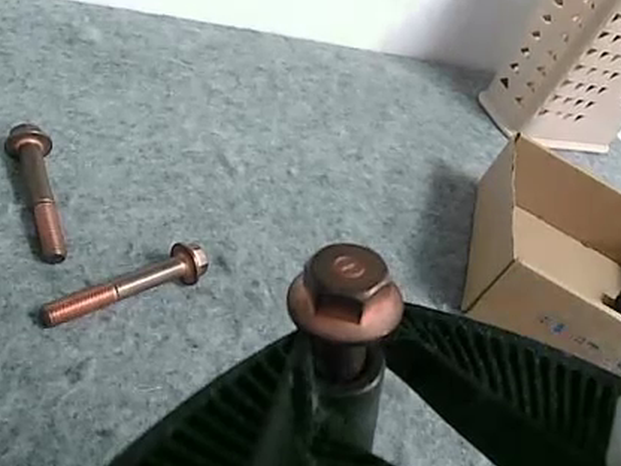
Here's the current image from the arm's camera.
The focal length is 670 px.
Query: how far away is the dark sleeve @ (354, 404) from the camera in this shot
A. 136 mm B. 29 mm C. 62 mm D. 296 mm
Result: A. 136 mm
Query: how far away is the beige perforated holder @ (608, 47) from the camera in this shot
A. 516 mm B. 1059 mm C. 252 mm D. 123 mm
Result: A. 516 mm
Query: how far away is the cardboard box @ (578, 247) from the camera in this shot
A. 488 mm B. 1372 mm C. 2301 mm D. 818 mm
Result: A. 488 mm
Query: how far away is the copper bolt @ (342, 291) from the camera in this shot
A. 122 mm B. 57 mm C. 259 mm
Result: A. 122 mm
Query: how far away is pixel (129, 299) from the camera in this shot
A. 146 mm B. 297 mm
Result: B. 297 mm
